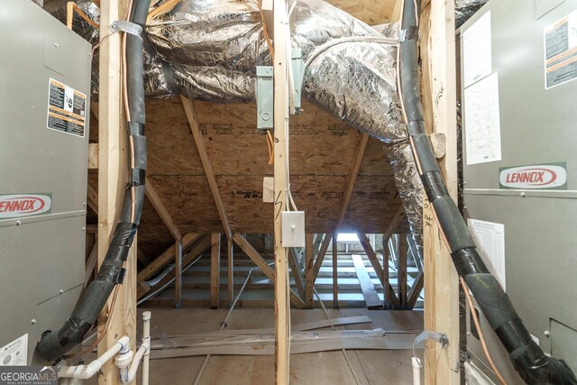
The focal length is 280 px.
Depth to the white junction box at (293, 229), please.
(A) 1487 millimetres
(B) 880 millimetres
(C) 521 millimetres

(B) 880 millimetres

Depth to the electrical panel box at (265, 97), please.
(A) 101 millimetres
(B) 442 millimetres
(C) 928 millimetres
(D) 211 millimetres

(C) 928 millimetres

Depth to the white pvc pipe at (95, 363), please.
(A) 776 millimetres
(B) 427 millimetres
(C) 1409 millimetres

(A) 776 millimetres

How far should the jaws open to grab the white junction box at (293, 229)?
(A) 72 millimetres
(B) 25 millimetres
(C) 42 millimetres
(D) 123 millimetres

(A) 72 millimetres

